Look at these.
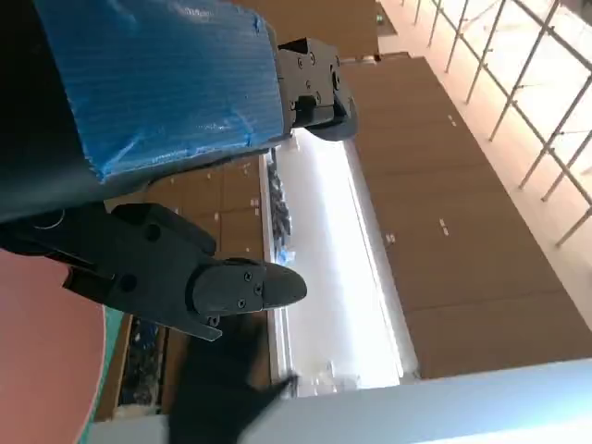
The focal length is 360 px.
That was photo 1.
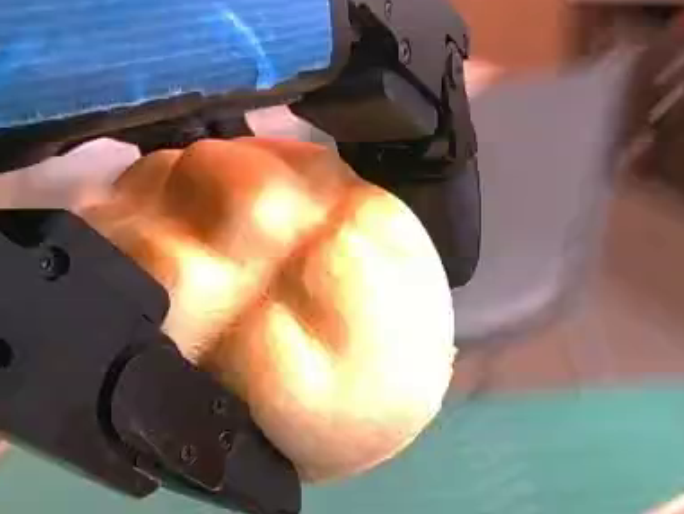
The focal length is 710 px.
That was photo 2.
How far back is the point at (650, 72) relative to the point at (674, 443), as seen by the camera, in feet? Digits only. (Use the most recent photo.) 7.0
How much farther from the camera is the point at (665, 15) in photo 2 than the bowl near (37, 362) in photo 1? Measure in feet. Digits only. 7.0
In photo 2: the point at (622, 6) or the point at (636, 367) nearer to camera point at (636, 367)
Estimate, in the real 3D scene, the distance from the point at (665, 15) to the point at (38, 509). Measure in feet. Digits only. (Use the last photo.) 8.6
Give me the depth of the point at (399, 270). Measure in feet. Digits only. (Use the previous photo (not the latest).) 6.2
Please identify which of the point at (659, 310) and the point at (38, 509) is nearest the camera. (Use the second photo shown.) point at (38, 509)
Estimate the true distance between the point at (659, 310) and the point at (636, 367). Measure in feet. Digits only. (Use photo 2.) 1.1
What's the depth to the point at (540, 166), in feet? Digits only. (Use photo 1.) 8.5
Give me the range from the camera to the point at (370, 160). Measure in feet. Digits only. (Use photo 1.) 7.7
